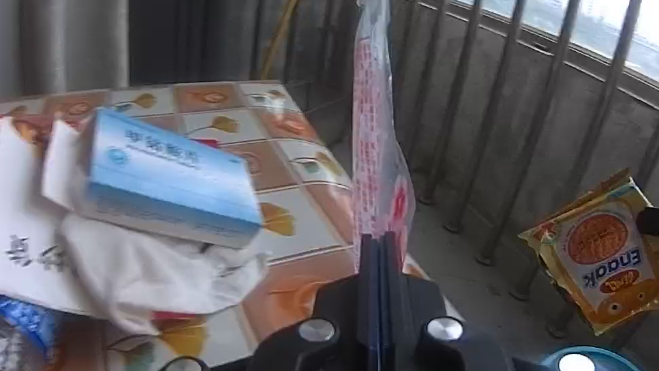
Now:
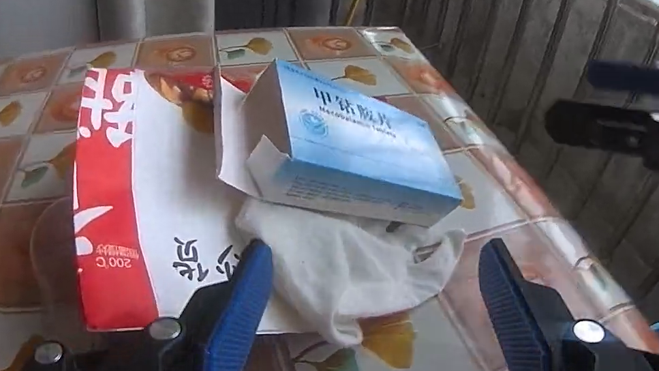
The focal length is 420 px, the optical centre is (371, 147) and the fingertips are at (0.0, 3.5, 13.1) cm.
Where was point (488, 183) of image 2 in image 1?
[315, 215]
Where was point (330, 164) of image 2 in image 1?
[124, 187]
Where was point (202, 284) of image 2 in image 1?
[24, 268]
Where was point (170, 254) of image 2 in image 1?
[6, 245]
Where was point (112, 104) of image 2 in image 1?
out of view
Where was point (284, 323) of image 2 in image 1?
[86, 307]
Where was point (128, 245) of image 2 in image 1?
out of view
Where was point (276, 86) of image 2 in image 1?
[94, 128]
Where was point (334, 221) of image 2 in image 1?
[133, 234]
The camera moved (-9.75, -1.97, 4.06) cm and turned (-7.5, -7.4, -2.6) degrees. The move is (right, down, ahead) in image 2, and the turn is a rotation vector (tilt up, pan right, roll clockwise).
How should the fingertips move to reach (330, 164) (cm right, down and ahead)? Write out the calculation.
In image 1: (124, 187)
Lens distortion: too large to triangulate
Depth ~ 18.9 cm
Right of the camera = (x - centre x) * depth / focal length = (330 - 371) * 18.9 / 420 = -1.8 cm
Down from the camera = (y - centre y) * depth / focal length = (164 - 147) * 18.9 / 420 = 0.8 cm
From the fingertips = (right, down, depth) - fingertips = (-1.8, 0.8, 18.9) - (0.0, 3.5, 13.1) = (-1.8, -2.7, 5.8) cm
Is that point where the fingertips would close? no
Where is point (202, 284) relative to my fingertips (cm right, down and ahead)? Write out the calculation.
In image 1: (24, 268)
Lens distortion: too large to triangulate
Depth ~ 14.6 cm
Right of the camera ~ -6.5 cm
Down from the camera ~ 5.2 cm
From the fingertips = (right, down, depth) - fingertips = (-6.5, 5.2, 14.6) - (0.0, 3.5, 13.1) = (-6.5, 1.7, 1.5) cm
Is that point where the fingertips would close? no
